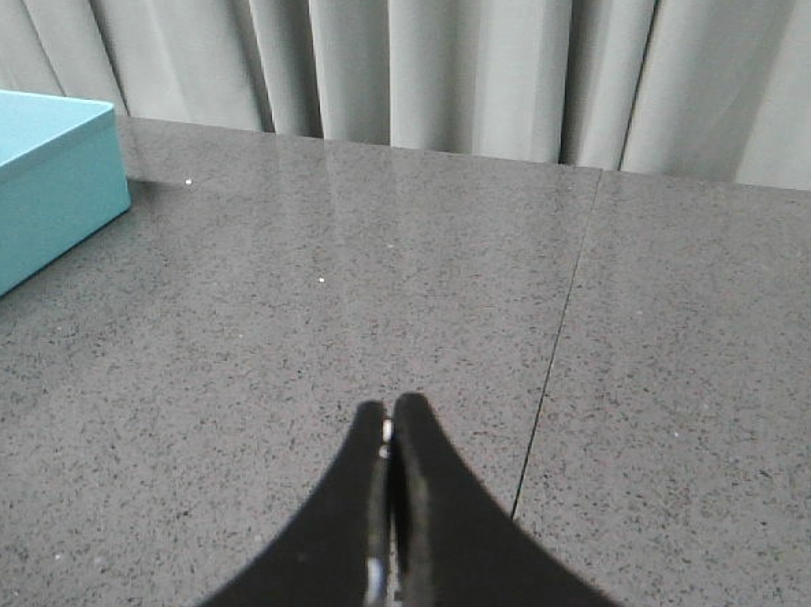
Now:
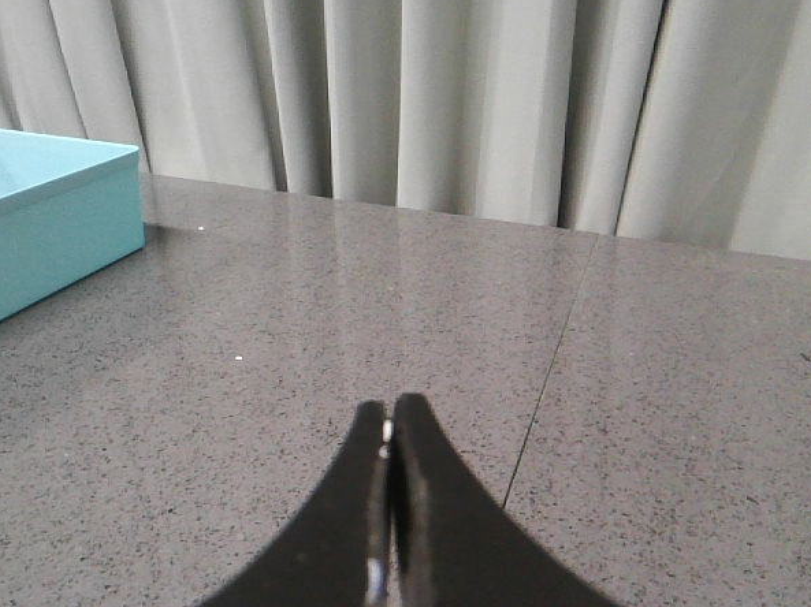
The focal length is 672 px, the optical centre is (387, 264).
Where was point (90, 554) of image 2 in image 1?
[110, 565]
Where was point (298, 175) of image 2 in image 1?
[285, 114]
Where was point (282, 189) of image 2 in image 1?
[269, 129]
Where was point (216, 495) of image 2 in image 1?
[231, 494]
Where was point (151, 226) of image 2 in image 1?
[135, 181]
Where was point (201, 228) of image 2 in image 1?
[188, 182]
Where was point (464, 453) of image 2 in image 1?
[476, 435]
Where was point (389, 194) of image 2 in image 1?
[381, 131]
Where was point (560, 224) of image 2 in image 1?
[562, 160]
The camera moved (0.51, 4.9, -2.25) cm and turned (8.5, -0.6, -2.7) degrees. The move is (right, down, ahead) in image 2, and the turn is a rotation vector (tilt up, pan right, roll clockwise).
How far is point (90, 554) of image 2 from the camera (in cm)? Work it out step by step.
Match in image 1: (110, 565)
Lens distortion: small
With the camera's turn undone = (110, 565) rotated by (-8.5, 0.6, 2.7) degrees = (79, 678)
Disparity in y = 678 - 554 = 124 px
Pixels from centre = 678 - 264 = 414 px
Depth = (focal length * move down - pixels from centre * move ahead) / disparity = (672 * 4.9 - 414 * (-2.25)) / 124 = (3292.8 - (-931.5)) / 124 = 4224.3 / 124 = 34.1 cm
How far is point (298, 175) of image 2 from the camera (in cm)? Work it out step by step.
Match in image 1: (285, 114)
Lens distortion: small
With the camera's turn undone = (285, 114) rotated by (-8.5, 0.6, 2.7) degrees = (299, 212)
Disparity in y = 212 - 175 = 37 px
Pixels from centre = 212 - 264 = -52 px
Depth = (focal length * move down - pixels from centre * move ahead) / disparity = (672 * 4.9 - (-52) * (-2.25)) / 37 = (3292.8 - 117) / 37 = 3175.8 / 37 = 85.8 cm
